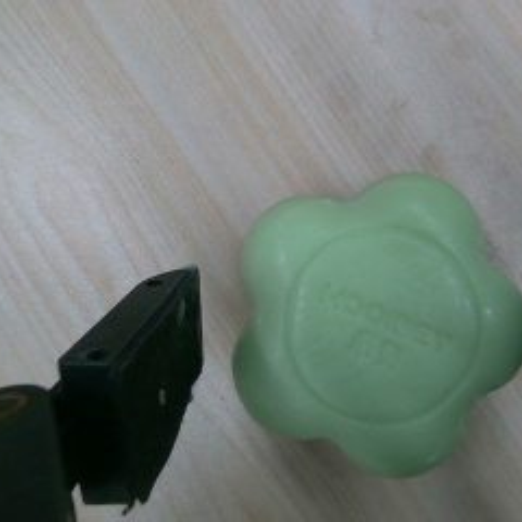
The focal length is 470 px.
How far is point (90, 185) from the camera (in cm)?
12.7
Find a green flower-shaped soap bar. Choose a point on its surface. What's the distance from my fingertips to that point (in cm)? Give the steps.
Where the fingertips would meet: at (358, 288), depth: about 11.2 cm
Green flower-shaped soap bar: at (388, 333), depth: about 9.3 cm
Ahead = object depth - fingertip depth = 9.3 - 11.2 = -1.9 cm
Right of the fingertips: about 0.4 cm
Down from the fingertips: about 0.8 cm
Total distance = sqrt(ahead^2 + right^2 + down^2) = sqrt((-1.9)^2 + 0.4^2 + 0.8^2) = 2.1 cm
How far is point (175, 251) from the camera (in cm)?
12.8
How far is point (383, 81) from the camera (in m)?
0.130
